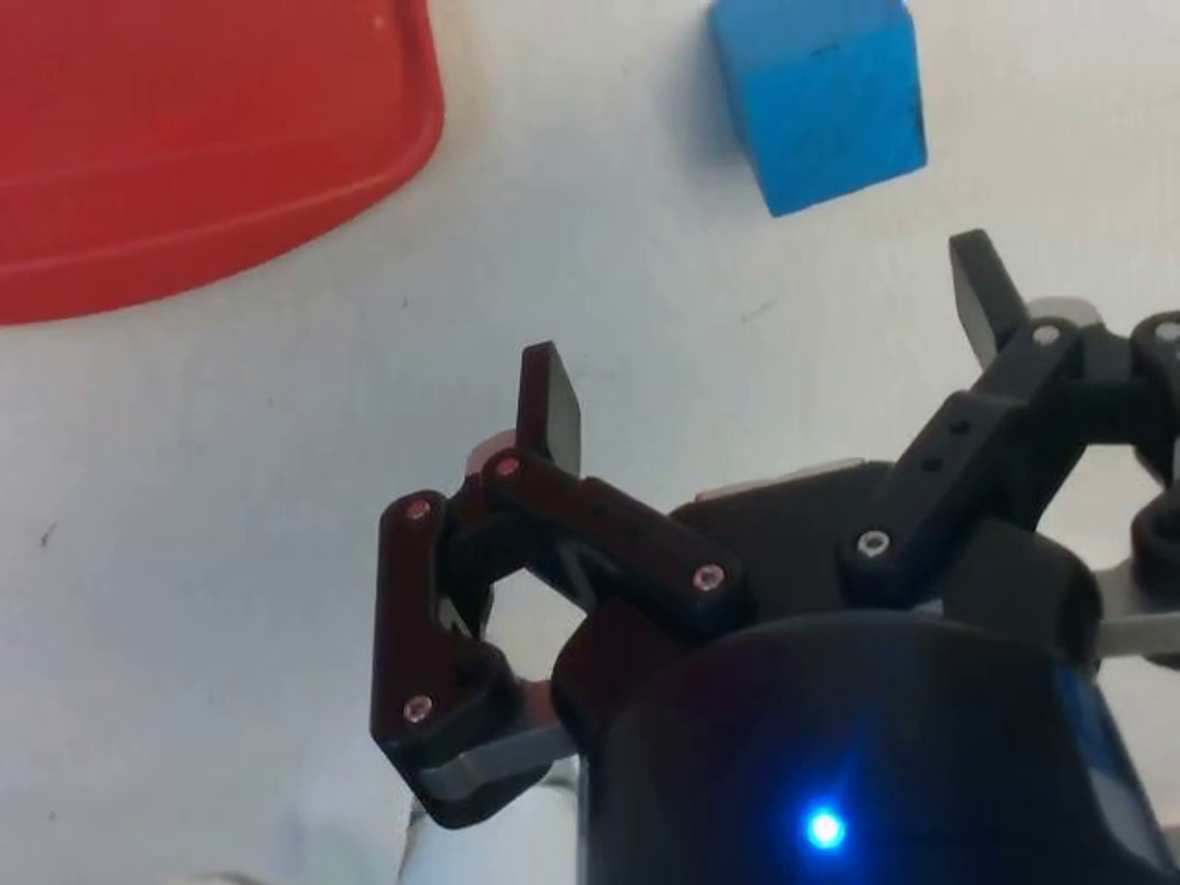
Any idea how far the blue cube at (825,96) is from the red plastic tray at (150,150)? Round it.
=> Approximately 21 cm
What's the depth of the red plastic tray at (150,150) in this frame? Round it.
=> Approximately 35 cm
